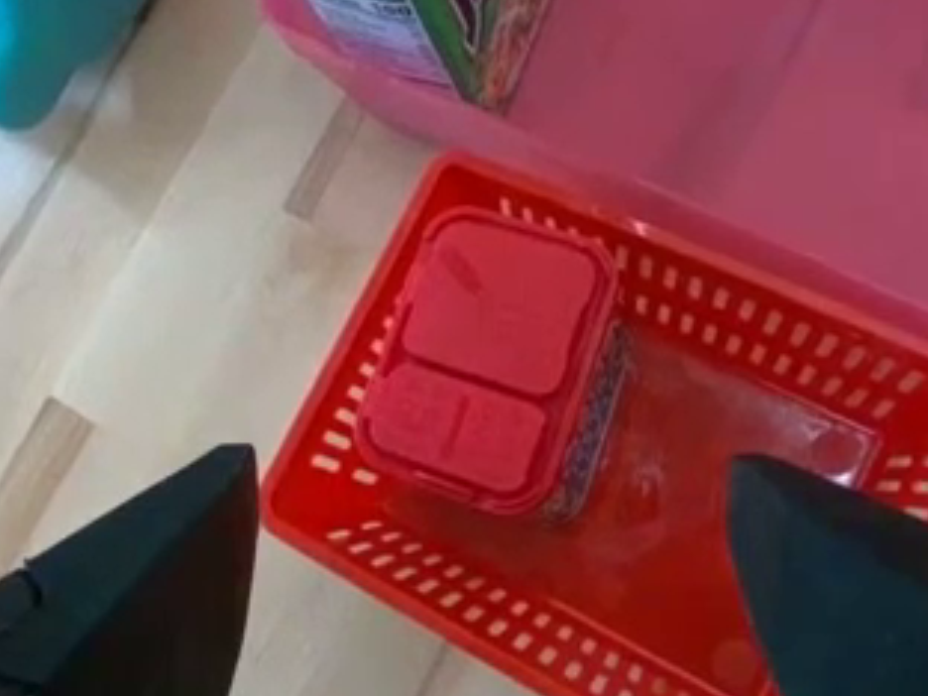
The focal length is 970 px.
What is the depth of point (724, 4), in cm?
31.1
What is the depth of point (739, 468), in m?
0.106
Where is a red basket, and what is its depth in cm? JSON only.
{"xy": [620, 638], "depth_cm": 27.2}
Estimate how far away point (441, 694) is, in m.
0.284
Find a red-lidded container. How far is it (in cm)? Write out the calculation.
Location: (495, 361)
Opposite edges: (457, 502), (541, 229)
Size in the image = √((541 - 457)² + (502 - 229)²) = 286 px
Actual size ≈ 6.4 cm
Distance from the camera = focal length × actual size / size in the image = 970 × 6.4 / 286 = 21.7 cm
